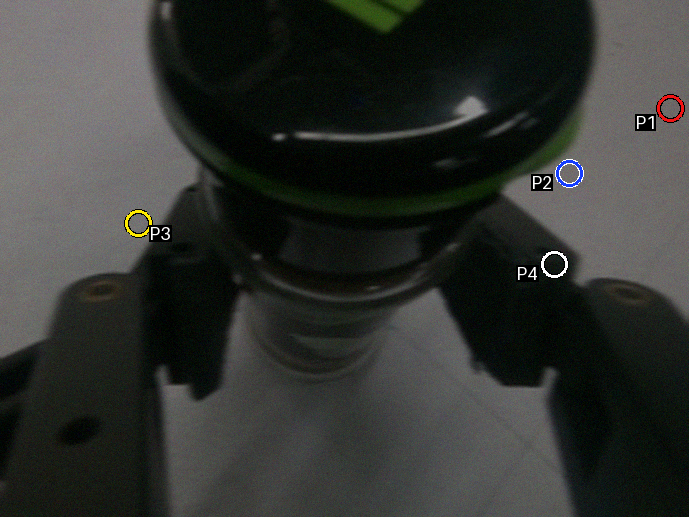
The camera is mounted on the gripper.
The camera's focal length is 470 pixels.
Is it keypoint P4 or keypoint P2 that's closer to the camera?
Keypoint P4
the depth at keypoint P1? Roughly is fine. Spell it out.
Nineteen centimetres
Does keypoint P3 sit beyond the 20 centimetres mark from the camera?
No
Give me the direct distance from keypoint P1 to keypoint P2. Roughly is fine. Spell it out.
Five centimetres
